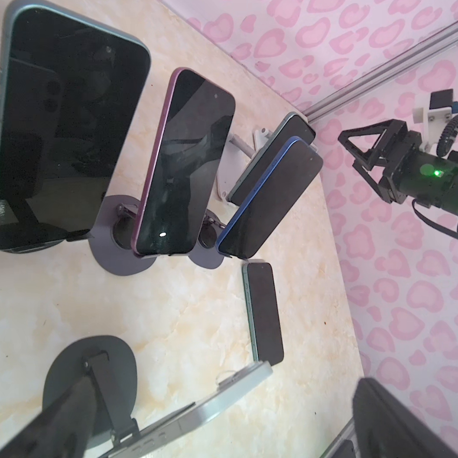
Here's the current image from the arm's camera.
[request] If the camera focused exactly on the teal phone at pixel (x=258, y=277), would the blue phone at pixel (x=296, y=166) be blurred because it lies in front of the focus or behind the focus?
[reply] In front of the focus
[request] If you pan a magnifier downward starting at the photo's top edge, which of the blue phone at pixel (x=296, y=166) or the teal phone at pixel (x=258, y=277) does it pass over first?
[reply] The blue phone
[request] Suppose the picture is shown in a mirror. Does the black stand at pixel (x=96, y=357) then appear on the right?
[reply] Yes
